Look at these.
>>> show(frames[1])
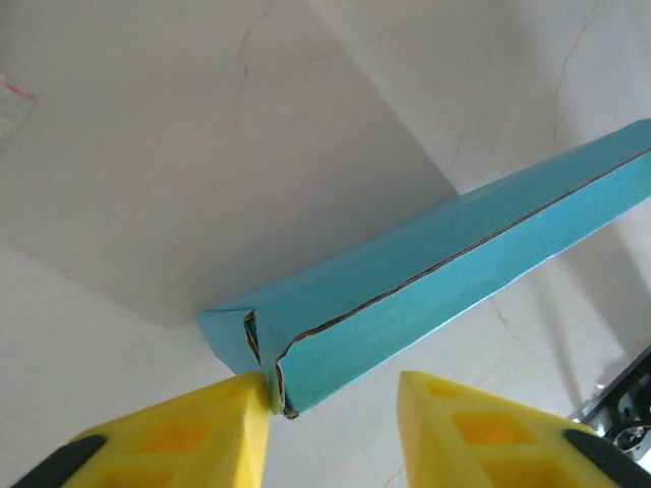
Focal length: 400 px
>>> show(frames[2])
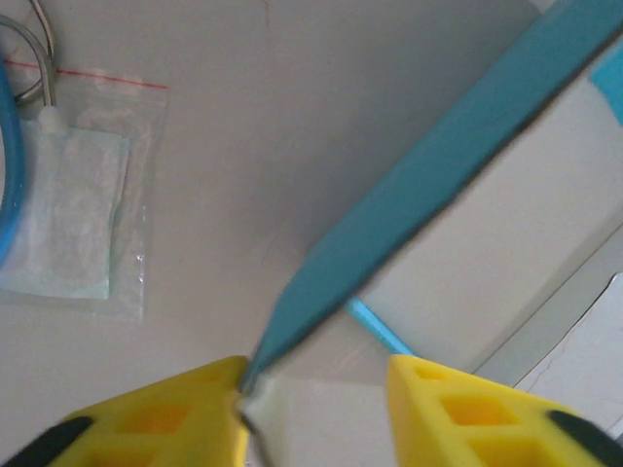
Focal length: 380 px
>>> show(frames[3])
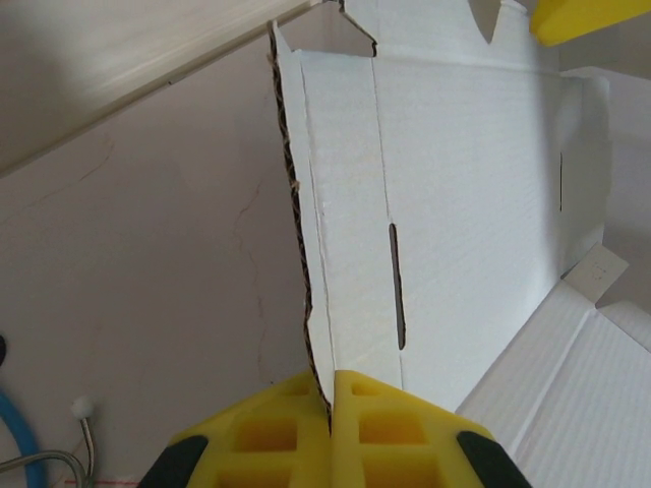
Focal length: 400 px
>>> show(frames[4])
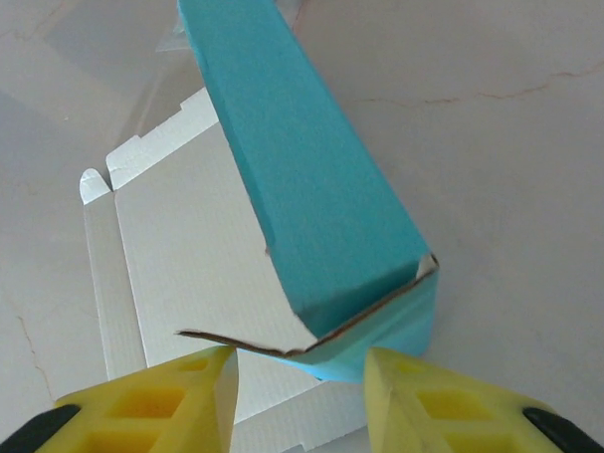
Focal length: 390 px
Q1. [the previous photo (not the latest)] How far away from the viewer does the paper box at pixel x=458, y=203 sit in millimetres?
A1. About 151 millimeters

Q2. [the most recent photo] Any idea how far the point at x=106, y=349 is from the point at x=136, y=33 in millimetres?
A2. About 274 millimeters

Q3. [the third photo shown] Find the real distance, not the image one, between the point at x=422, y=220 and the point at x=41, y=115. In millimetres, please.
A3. About 476 millimeters

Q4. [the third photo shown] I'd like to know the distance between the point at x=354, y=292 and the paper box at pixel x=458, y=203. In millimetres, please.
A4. About 69 millimeters

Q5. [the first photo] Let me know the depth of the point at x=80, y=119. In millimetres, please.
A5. About 197 millimeters

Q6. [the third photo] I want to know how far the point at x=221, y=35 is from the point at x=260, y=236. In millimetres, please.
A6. About 398 millimeters

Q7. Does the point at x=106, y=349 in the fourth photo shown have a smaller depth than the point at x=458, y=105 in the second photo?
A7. No

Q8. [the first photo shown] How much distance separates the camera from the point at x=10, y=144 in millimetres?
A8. About 185 millimeters

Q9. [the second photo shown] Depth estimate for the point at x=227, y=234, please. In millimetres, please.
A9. About 211 millimeters

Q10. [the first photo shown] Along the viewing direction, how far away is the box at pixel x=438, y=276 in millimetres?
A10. About 119 millimeters

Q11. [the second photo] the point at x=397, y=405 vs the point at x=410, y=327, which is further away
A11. The point at x=410, y=327

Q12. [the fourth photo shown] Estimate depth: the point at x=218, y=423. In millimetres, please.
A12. About 76 millimeters

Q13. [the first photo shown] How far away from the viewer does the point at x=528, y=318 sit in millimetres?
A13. About 323 millimeters

